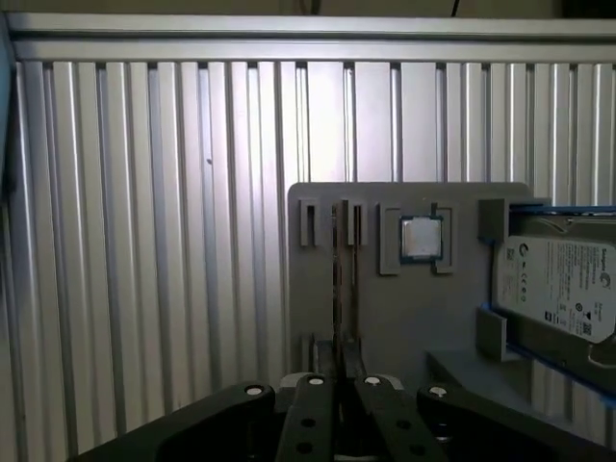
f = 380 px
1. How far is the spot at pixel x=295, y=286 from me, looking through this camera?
308 mm
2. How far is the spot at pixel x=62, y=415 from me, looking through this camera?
310 mm
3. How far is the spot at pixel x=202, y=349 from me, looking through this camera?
315 mm
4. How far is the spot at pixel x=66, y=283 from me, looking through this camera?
304 mm
